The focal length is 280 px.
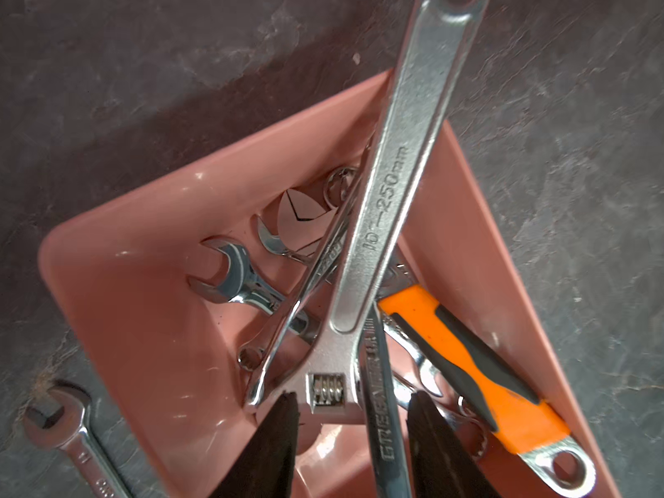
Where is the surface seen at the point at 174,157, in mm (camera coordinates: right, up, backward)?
(-99, 55, -186)

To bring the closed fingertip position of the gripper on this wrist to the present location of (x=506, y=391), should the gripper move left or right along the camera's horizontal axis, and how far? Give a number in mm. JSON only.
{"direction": "right", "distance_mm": 78}

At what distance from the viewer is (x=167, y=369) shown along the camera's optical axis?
0.421ft

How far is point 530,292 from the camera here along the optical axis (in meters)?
0.209

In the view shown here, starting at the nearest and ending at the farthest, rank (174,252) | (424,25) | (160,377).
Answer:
(424,25) < (160,377) < (174,252)

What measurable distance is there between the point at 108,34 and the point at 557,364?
305 millimetres

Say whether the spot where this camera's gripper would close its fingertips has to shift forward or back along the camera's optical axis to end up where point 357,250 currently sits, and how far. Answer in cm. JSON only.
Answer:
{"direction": "forward", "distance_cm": 3.6}

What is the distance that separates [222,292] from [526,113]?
0.850 ft

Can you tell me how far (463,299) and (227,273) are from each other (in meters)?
0.142

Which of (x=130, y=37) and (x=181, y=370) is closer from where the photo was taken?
(x=181, y=370)

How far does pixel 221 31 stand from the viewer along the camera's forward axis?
191 mm

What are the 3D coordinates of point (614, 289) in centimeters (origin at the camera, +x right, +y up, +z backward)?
(24.0, -3.2, -21.8)

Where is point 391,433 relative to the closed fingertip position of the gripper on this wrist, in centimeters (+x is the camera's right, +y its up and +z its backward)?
(2.3, -3.7, -4.4)

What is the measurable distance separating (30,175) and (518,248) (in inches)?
12.87

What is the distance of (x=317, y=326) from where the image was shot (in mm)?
186

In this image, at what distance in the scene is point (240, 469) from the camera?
65 mm

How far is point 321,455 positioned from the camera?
188 millimetres

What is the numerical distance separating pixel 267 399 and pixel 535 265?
0.215m

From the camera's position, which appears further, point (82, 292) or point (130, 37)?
point (130, 37)

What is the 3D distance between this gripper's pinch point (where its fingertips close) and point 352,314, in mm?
50

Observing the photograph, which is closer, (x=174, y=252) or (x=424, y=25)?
(x=424, y=25)

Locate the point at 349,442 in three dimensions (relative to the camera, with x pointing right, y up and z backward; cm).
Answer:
(1.3, -12.3, -19.0)

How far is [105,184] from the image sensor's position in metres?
0.182

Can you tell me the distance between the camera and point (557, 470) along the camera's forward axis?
12.6cm

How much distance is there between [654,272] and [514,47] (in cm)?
21.9

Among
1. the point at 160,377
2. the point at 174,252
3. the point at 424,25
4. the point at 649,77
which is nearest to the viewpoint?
the point at 424,25

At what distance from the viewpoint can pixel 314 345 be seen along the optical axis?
0.498ft
